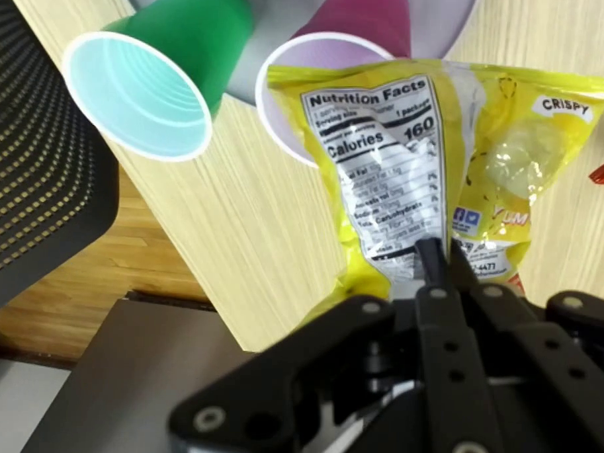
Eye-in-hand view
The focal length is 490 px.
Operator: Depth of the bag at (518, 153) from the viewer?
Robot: Looks like 0.157 meters.
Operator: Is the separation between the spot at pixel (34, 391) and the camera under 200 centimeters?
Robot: no
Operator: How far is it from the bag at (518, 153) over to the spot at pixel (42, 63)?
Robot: It's about 0.738 meters.
